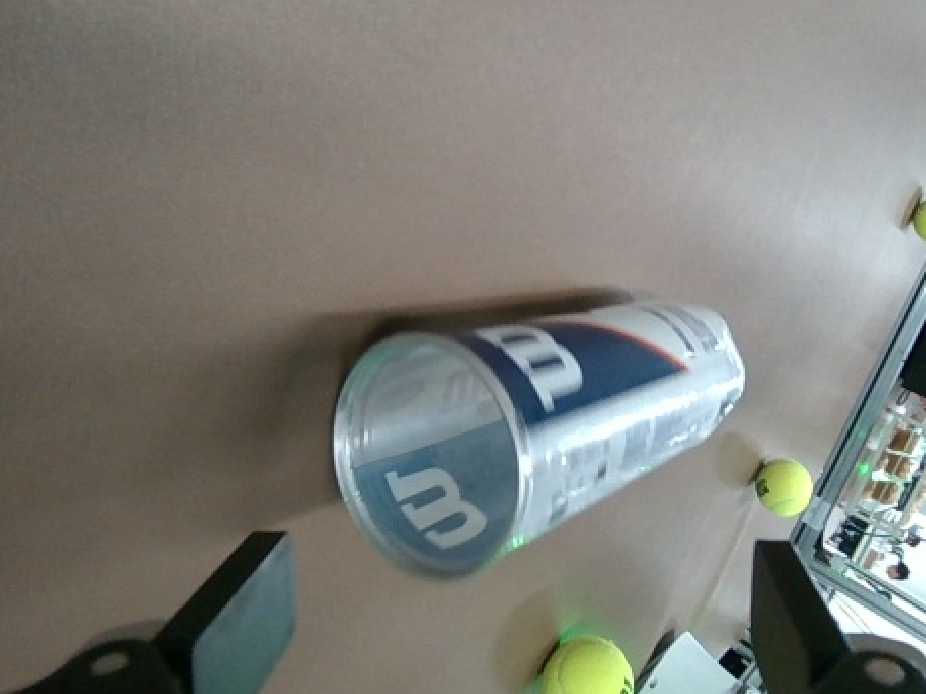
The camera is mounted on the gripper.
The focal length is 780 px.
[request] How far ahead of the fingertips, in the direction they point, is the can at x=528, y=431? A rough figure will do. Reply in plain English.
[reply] The can at x=528, y=431 lies ahead of the gripper tips, along the gripper axis, by 7 centimetres.
